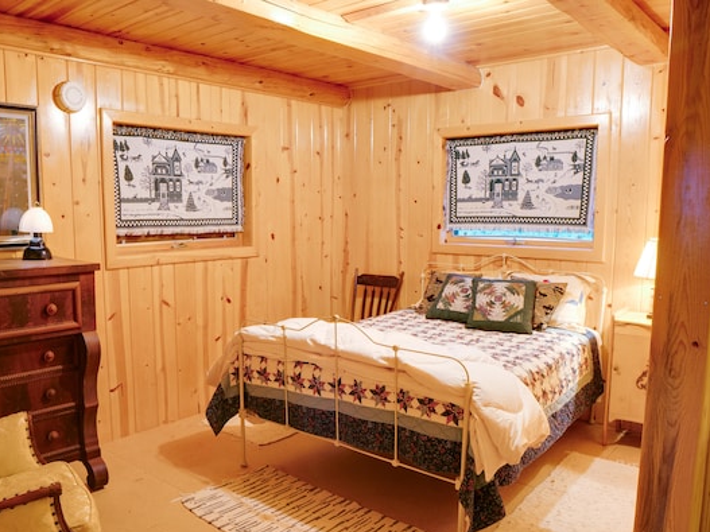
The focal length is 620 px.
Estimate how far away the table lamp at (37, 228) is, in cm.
310.0
